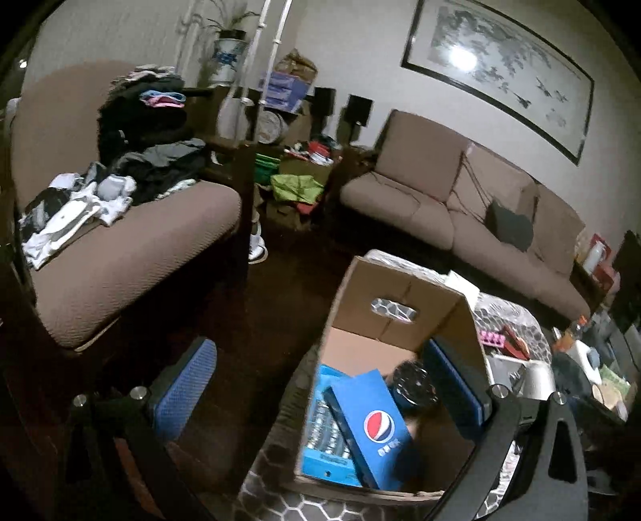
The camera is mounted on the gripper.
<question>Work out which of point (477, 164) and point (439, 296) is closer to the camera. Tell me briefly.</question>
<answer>The closer one is point (439, 296).</answer>
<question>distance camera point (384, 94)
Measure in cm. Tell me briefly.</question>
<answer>That's 147.8 centimetres.</answer>
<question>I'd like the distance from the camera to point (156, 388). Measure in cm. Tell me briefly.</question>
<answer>Close to 6.5 centimetres.</answer>
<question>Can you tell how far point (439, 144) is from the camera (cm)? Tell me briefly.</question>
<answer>Somewhere near 136.5 centimetres.</answer>
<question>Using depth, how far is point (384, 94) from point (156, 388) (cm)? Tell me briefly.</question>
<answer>~202.8 centimetres</answer>
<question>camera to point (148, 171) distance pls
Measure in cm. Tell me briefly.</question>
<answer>53.9 centimetres, roughly.</answer>
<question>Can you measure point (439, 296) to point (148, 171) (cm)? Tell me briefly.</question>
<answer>About 76.3 centimetres.</answer>
